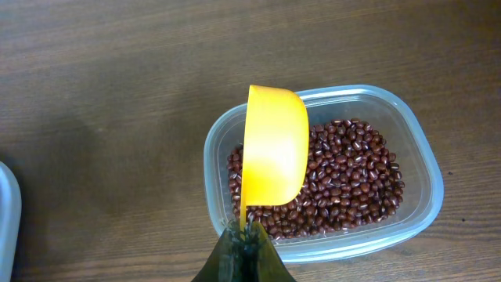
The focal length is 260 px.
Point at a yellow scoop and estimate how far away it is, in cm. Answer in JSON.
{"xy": [275, 138], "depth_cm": 10.9}
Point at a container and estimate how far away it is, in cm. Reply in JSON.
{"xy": [364, 102], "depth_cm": 20.2}
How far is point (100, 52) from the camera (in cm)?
33.3
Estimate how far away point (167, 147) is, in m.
0.274
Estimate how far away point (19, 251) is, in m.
0.243
